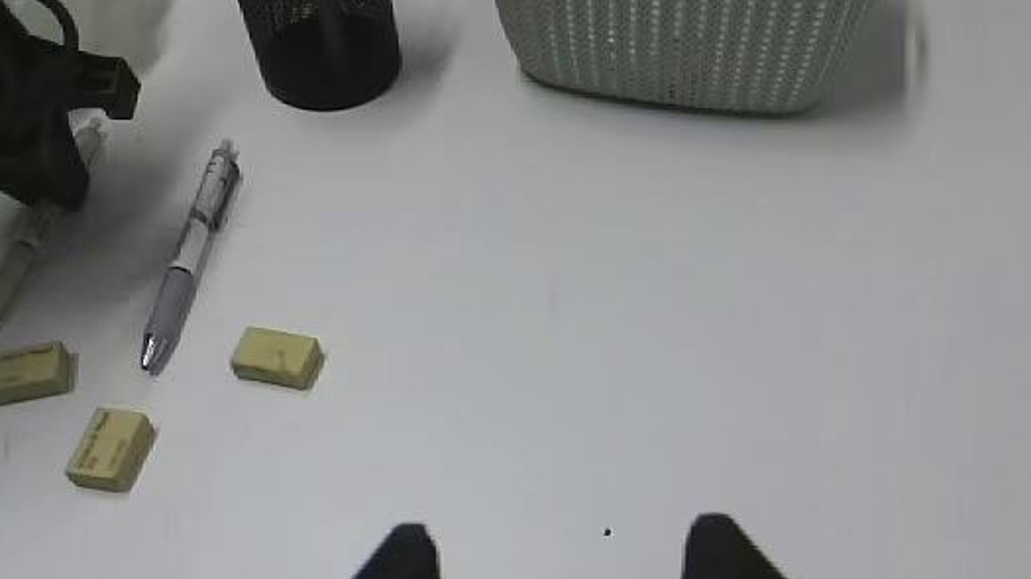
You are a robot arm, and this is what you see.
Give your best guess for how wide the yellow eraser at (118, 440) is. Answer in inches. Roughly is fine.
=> 1 in
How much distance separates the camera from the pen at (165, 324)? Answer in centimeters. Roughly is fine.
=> 42 cm
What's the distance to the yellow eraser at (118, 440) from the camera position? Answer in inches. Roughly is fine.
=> 15 in
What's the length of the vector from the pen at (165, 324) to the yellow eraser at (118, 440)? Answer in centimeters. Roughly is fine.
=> 6 cm
